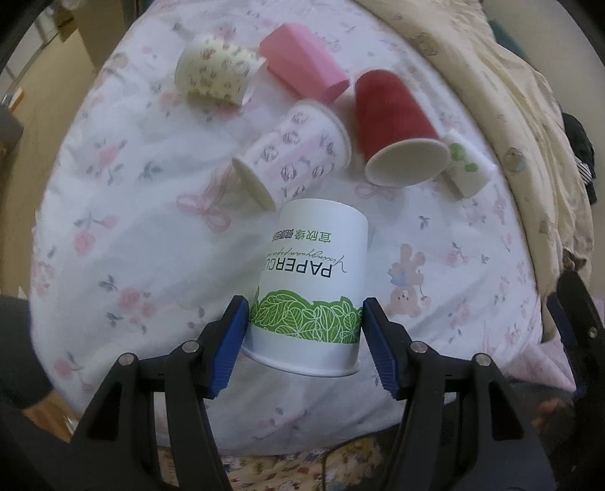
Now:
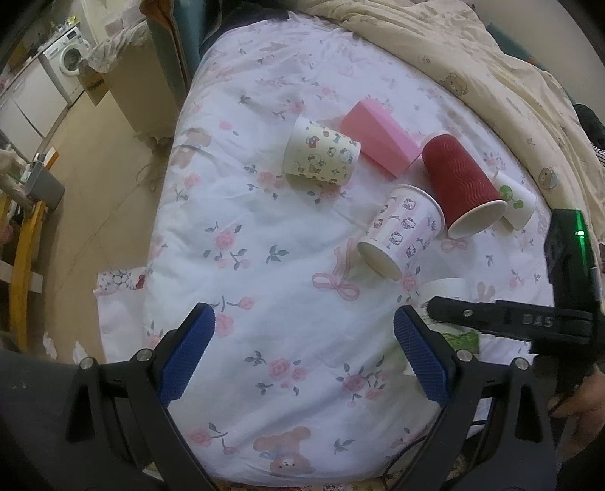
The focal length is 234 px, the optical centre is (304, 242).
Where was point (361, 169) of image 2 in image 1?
[273, 94]
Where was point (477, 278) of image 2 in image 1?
[400, 238]
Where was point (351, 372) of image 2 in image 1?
[205, 319]
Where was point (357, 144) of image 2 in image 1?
[262, 59]
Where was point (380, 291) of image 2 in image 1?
[258, 226]
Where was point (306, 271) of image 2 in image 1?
[173, 191]
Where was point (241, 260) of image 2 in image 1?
[115, 176]
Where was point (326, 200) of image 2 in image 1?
[218, 119]
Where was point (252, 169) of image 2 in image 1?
[157, 89]
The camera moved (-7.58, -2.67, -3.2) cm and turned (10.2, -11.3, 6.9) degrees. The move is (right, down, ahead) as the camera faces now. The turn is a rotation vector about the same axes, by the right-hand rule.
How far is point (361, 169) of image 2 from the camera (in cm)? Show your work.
Match in image 1: (273, 94)
Lens distortion: too large to triangulate
Estimated depth ≈ 27.2 cm
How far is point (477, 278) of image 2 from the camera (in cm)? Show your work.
Match in image 1: (400, 238)
Lens distortion: too large to triangulate
Estimated depth ≈ 23.6 cm
